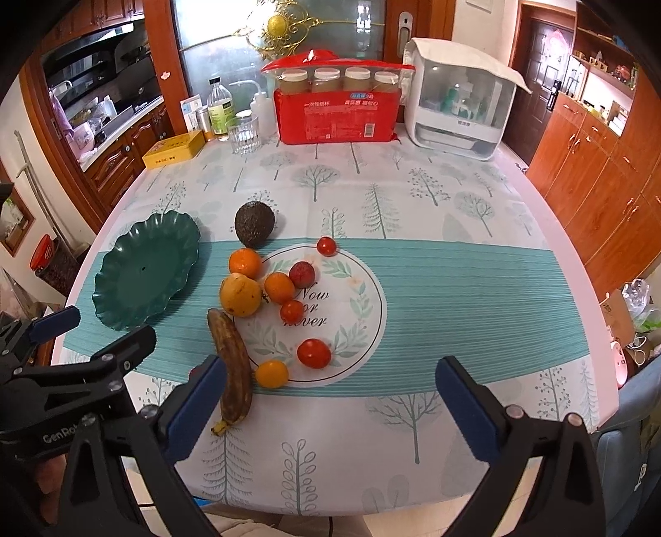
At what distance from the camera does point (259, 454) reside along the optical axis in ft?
0.73

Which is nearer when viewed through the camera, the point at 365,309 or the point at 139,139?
the point at 365,309

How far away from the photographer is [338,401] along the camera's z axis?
0.26 metres

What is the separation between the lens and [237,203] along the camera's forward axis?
17.03 inches

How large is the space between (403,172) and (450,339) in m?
0.36

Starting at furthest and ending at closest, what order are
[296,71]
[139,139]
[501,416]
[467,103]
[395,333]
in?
1. [139,139]
2. [467,103]
3. [296,71]
4. [395,333]
5. [501,416]

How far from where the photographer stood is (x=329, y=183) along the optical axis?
459mm

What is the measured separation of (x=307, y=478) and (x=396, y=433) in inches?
4.33

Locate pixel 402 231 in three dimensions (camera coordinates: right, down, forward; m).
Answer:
(0.115, -0.086, 0.391)

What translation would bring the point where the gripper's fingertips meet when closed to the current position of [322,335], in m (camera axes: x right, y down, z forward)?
(-0.012, 0.025, 0.172)

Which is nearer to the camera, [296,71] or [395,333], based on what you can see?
[395,333]

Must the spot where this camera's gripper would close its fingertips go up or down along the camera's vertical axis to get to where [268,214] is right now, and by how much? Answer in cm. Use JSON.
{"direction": "up", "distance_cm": 13.7}

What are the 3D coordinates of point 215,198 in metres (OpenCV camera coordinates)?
(-0.232, -0.172, 0.446)

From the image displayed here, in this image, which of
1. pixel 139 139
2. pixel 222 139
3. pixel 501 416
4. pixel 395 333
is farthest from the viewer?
pixel 139 139

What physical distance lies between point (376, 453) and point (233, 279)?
25.3 cm

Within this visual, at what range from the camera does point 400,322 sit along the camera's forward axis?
0.31m

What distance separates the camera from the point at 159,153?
0.52 m

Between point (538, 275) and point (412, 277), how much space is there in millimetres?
260

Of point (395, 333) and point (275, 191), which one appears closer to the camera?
point (395, 333)

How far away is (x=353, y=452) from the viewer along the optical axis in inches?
8.94

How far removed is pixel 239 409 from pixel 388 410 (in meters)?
0.16

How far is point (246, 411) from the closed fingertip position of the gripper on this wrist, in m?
0.18

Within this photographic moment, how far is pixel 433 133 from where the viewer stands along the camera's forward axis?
51.0 centimetres

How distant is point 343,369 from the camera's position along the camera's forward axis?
27.9 centimetres

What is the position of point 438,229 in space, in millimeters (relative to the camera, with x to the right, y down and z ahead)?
(182, -94, 395)

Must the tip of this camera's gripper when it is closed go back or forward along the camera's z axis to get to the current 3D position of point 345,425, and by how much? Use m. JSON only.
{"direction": "forward", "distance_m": 0.114}

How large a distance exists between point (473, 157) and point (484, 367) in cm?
55.2
